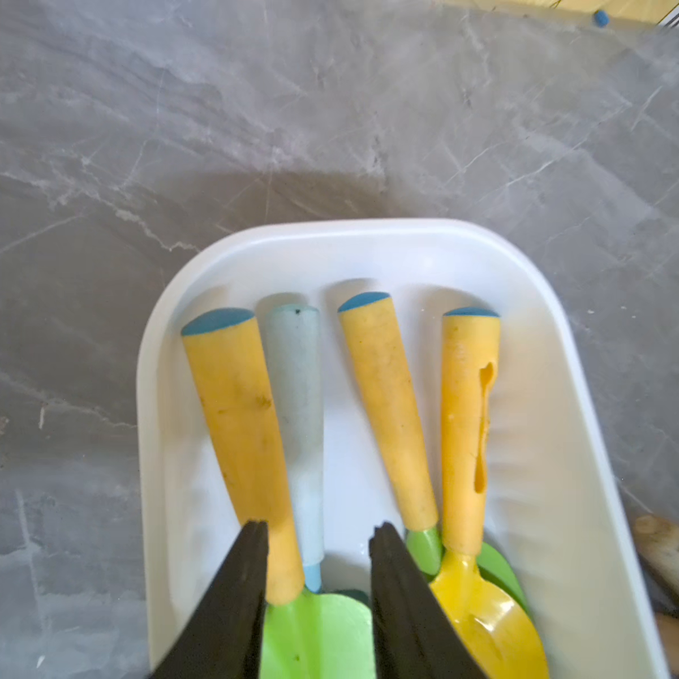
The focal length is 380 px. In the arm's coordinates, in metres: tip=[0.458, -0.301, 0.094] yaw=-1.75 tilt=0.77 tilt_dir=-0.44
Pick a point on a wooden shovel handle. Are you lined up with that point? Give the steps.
Wooden shovel handle: at (662, 543)
Going straight down, the gripper lands at: (277, 510)
Error right in the image ≈ 0.200 m
Error up in the image ≈ -0.024 m
Image right, in the arm's axes = (cos(yaw), sin(yaw)) = (cos(-1.75), sin(-1.75)) = (-0.178, -0.984)
Image up, in the arm's axes = (-sin(yaw), cos(yaw)) = (0.984, -0.178)
Move = error right × image right + error up × image up = 0.200 × (-0.178, -0.984) + (-0.024) × (0.984, -0.178) = (-0.059, -0.193) m
New position = tip + move = (0.458, -0.301) + (-0.059, -0.193) = (0.399, -0.494) m
Length of the move = √((-0.059)² + (-0.193)²) = 0.202 m
Lined up (within 0.02 m)? 0.202 ≥ 0.02, so no
